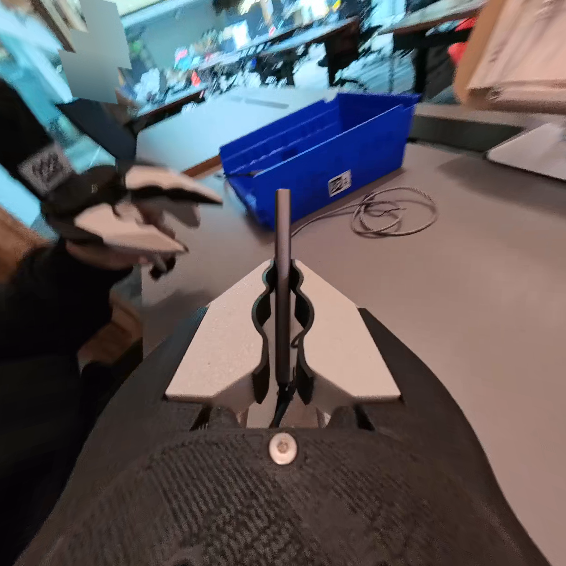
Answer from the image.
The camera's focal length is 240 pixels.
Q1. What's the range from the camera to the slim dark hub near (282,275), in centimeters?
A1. Its depth is about 12.5 centimeters.

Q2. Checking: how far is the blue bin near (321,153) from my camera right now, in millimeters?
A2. Maybe 339 millimeters.

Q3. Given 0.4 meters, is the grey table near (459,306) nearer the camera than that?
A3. Yes

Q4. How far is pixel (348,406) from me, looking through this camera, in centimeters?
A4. About 6.0 centimeters.

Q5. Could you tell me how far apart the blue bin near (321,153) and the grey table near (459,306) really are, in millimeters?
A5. Straight line: 262 millimeters.

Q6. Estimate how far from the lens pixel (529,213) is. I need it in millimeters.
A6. It's about 283 millimeters away.

